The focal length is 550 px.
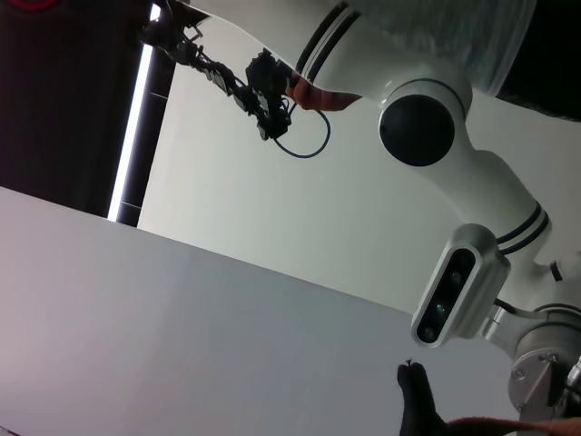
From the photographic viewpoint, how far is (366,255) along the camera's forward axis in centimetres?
156.8

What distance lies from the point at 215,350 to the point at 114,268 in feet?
0.737

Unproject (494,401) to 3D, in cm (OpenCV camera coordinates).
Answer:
(29.2, 25.2, 77.6)

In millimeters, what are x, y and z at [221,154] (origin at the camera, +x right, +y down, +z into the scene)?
(-194, -205, 1721)

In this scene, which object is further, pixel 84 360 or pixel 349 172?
pixel 349 172

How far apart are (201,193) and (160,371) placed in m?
0.930

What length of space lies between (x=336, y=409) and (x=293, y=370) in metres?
0.083

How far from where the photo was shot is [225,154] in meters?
1.718

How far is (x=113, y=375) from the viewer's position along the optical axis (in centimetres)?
89.1

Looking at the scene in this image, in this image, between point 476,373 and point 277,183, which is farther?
point 277,183

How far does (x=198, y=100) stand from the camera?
5.711ft

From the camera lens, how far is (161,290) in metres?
0.902

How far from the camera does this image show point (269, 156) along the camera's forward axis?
1.665m

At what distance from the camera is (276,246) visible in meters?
1.662

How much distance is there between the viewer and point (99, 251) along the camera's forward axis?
94.2cm

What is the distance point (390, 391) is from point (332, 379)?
8.4cm

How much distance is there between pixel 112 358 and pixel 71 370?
74mm

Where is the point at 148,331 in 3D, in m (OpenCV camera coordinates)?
(-0.218, 0.179, 0.893)

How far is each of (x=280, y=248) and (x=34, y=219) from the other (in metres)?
0.803

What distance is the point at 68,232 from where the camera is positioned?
3.164ft

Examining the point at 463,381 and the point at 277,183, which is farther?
the point at 277,183
